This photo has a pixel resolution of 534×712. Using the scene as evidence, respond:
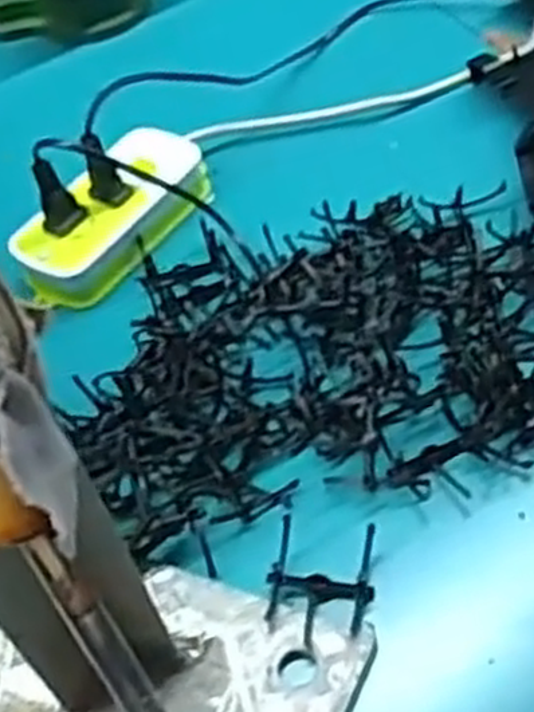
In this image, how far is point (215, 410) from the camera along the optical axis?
52.5 cm

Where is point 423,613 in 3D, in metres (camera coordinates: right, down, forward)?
(0.075, 0.123, 0.455)

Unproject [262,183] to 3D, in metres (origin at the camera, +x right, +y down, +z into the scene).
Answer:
(-0.002, -0.111, 0.673)

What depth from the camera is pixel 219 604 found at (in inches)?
18.11

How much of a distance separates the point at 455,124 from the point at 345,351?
0.215 m

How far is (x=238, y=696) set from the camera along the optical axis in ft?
1.402

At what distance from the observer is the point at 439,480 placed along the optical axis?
49.0 centimetres

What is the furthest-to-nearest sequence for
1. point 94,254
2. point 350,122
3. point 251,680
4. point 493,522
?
point 350,122 > point 94,254 > point 493,522 > point 251,680

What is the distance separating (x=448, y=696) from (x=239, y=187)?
0.373m

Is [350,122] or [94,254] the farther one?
[350,122]

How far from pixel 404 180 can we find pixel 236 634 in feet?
1.075

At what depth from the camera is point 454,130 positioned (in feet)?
2.175

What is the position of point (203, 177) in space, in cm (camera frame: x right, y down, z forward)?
(-4.0, -11.4, 67.3)

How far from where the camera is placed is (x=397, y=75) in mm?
734

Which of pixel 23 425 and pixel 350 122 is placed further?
pixel 350 122

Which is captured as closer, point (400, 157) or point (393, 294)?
point (393, 294)

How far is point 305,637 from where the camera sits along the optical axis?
44.2cm

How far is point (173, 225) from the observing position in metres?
0.640

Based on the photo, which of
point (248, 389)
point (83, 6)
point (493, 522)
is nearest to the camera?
point (493, 522)

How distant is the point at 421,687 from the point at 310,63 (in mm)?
484

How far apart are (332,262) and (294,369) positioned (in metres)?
0.066

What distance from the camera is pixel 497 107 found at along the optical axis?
0.658 meters
